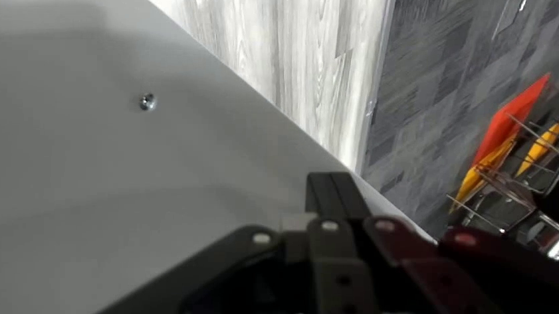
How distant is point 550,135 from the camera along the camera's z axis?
448.8cm

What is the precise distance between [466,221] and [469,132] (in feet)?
4.671

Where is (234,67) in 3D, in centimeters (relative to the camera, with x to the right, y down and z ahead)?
(-11.9, -23.5, 126.8)

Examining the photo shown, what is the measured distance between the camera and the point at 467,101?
8.636 feet

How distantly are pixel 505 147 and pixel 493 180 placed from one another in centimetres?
27.1

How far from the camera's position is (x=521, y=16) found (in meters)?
2.387

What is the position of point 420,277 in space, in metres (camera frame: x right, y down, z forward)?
(0.028, 0.024, 0.102)

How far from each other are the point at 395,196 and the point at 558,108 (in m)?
2.187

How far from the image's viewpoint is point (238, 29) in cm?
119.1

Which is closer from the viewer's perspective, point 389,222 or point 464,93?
point 389,222

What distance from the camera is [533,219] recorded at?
159.58 inches

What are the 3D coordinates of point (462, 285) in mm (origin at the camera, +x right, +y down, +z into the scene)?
(36, 25, 100)

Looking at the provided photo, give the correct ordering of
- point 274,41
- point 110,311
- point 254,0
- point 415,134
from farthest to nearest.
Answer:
1. point 415,134
2. point 274,41
3. point 254,0
4. point 110,311

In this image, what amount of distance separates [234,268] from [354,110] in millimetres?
1789

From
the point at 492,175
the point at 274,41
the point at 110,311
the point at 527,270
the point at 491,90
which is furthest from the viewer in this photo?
the point at 492,175

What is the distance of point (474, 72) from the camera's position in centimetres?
245.5

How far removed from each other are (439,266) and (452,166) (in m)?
3.337

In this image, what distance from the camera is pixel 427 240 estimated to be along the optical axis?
127mm

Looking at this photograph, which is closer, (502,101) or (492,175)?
(502,101)

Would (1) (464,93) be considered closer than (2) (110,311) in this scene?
No

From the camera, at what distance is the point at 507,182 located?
13.111 ft

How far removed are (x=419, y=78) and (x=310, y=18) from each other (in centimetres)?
87.8

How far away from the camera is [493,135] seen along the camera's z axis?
3432 millimetres
